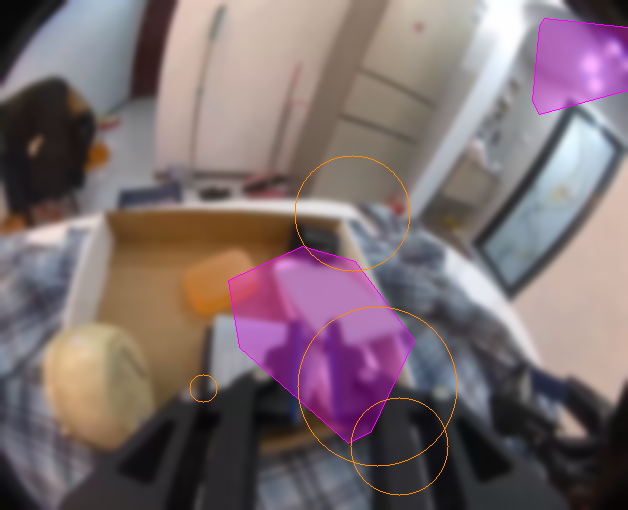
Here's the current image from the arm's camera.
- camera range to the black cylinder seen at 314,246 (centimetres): 22
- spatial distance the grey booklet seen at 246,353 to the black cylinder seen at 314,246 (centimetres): 12
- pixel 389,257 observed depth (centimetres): 27
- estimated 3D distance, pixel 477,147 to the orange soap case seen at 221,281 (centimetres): 188
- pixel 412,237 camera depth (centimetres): 30
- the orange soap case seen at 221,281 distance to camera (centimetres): 18
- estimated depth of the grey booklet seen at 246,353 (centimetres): 13
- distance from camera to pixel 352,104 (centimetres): 90
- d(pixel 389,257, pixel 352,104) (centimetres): 95
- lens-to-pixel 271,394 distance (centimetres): 7
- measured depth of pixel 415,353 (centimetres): 22
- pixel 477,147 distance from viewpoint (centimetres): 128
